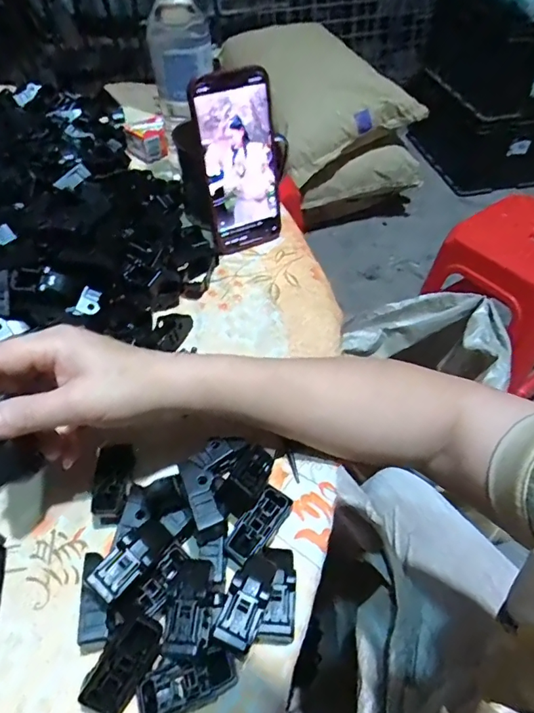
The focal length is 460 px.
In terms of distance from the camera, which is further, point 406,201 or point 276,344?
point 406,201

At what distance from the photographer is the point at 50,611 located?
273mm

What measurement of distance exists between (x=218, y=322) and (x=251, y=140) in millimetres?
177

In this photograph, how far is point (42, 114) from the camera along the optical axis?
2.123 feet

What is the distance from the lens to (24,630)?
0.267 metres

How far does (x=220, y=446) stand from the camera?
31.9 centimetres

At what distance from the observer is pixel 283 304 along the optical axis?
438 mm

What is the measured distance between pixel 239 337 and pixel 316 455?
0.131m

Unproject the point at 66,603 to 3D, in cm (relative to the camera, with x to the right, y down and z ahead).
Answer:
(-11.9, 14.7, 27.6)

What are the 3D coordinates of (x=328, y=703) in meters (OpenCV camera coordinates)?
(0.110, 0.622, 0.831)

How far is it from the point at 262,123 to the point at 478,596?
21.27 inches

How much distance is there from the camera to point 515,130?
204.4 cm

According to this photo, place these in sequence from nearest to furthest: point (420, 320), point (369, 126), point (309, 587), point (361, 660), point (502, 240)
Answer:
point (309, 587) < point (361, 660) < point (420, 320) < point (502, 240) < point (369, 126)

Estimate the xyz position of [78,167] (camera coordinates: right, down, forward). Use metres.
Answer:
(-0.187, -0.188, 0.459)

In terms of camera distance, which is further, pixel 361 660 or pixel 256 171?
pixel 361 660

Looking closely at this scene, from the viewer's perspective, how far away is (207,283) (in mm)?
449

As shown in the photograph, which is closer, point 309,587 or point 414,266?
point 309,587

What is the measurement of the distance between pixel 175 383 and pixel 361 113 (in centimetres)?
158.9

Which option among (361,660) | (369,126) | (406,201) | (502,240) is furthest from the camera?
(406,201)

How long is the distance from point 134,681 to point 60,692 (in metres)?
0.045

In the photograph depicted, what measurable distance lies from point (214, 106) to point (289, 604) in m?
0.395

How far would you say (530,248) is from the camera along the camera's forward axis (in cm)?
110.6

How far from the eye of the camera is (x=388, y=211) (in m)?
2.006
